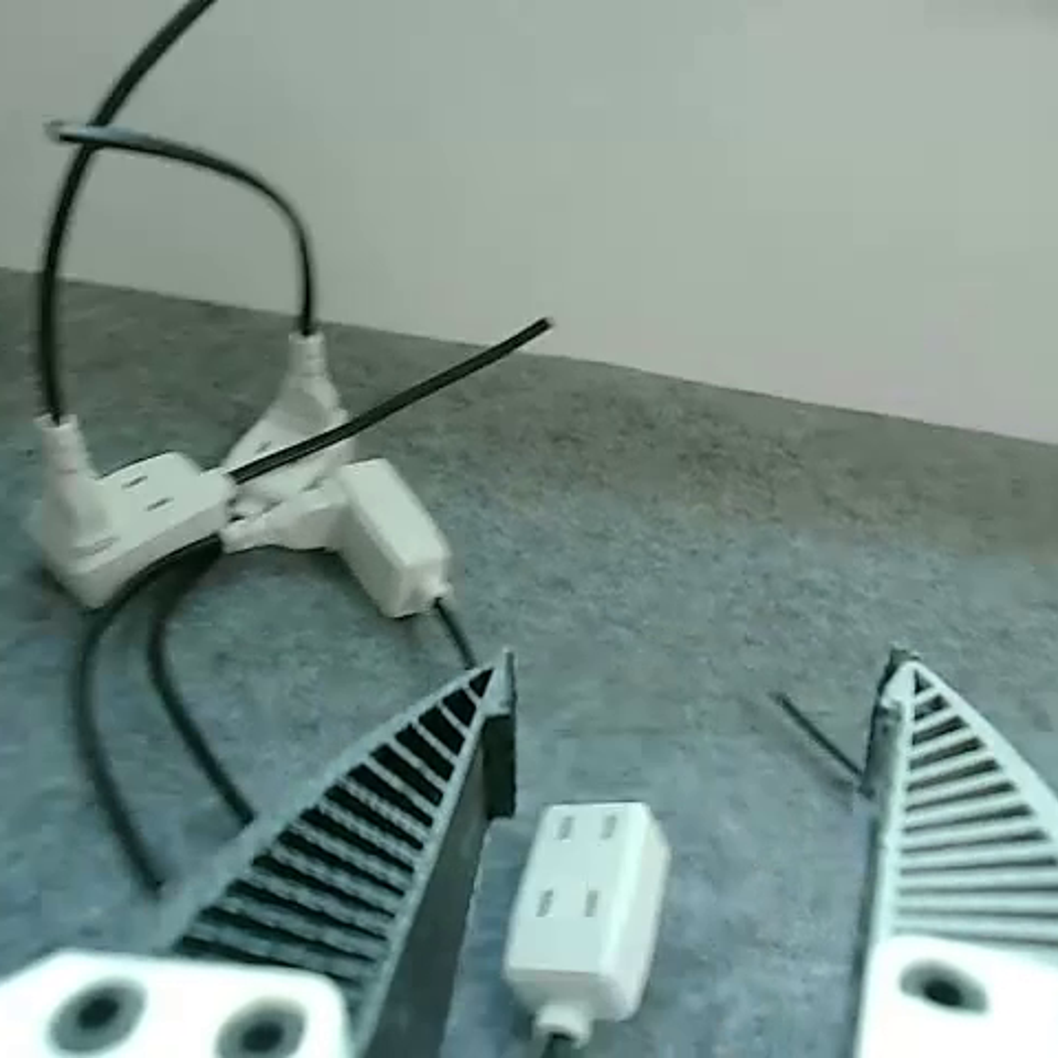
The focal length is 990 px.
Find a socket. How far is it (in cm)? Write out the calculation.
Location: (585, 904)
Endpoints: (513, 905), (656, 931)
Apparent size = √((656 - 513)² + (931 - 905)²) = 145 px
Actual size ≈ 3.6 cm
Depth = focal length × actual size / apparent size = 990 × 3.6 / 145 = 24.6 cm
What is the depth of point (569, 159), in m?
0.428
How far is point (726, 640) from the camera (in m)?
0.376
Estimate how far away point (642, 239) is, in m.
0.456
